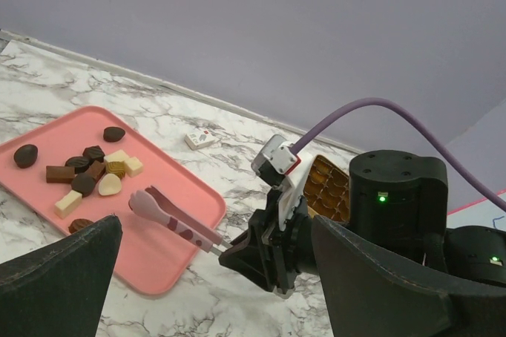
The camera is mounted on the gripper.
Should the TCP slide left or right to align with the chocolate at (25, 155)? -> Left for the chocolate at (25, 155).
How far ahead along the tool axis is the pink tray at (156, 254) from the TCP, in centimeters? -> The pink tray at (156, 254) is 13.2 cm ahead.
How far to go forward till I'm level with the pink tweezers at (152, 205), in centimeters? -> Still 15.7 cm.
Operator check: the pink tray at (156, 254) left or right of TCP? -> Pretty sure it's left.
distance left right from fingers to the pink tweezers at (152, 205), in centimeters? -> I'd say 9.0 cm left.
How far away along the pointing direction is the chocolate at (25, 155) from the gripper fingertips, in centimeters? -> Approximately 23.0 cm.
